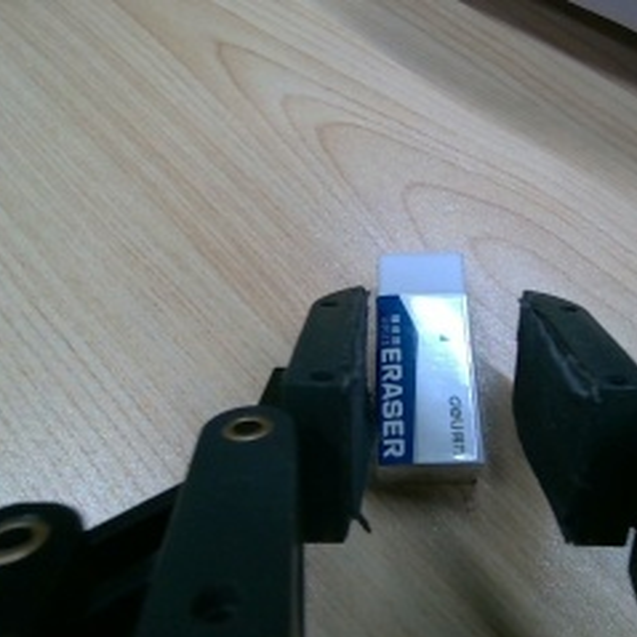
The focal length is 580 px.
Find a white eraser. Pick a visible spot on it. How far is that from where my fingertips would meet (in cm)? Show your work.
Where the fingertips would meet: pixel (442, 353), depth ≈ 11.2 cm
White eraser: pixel (427, 366), depth ≈ 9.0 cm
Ahead = object depth - fingertip depth = 9.0 - 11.2 = -2.2 cm
Right of the fingertips ≈ -0.4 cm
Down from the fingertips ≈ 0.1 cm
Straight-line distance = √(ahead² + right² + down²) = √((-2.2)² + (-0.4)² + 0.1²) = 2.2 cm
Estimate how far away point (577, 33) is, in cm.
16.6
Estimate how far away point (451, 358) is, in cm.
9.1
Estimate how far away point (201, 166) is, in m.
0.14
